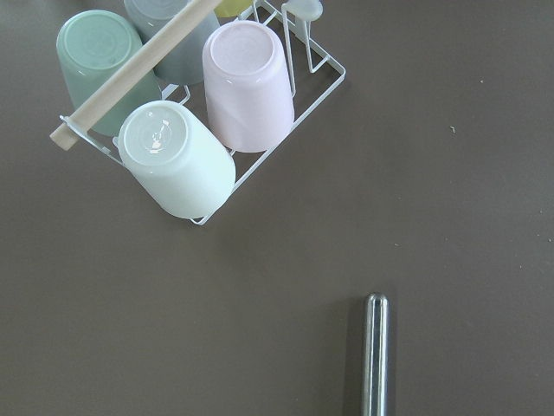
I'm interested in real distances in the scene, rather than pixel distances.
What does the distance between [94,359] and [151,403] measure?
0.240 feet

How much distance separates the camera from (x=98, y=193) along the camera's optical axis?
0.431 meters

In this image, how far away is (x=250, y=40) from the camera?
28.0 cm

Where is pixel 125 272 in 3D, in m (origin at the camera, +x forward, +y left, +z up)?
(0.418, 0.157, -0.065)

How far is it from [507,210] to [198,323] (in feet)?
1.105

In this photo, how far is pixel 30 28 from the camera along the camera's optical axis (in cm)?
46.1

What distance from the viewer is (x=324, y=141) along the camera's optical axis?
43.1 cm

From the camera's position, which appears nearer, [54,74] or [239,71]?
[239,71]

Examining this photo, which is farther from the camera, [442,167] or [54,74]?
[54,74]

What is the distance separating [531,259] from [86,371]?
0.463 metres

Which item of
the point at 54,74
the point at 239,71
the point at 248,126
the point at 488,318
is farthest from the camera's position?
the point at 54,74

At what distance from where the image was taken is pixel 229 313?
409mm

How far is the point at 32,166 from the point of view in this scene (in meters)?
0.438

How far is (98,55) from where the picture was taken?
28.2 centimetres

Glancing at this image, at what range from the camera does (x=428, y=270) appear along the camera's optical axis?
408 millimetres

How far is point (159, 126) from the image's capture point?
0.270m

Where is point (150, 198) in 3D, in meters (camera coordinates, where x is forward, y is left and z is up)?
(0.428, 0.135, 0.013)

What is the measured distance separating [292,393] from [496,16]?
18.01 inches

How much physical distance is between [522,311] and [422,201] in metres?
0.145

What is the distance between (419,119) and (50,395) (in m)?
0.475

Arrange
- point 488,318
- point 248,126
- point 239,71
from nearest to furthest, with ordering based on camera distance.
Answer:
point 239,71, point 248,126, point 488,318

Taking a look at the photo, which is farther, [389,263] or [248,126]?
[389,263]

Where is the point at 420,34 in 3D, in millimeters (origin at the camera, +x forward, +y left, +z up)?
(443, -157, 194)
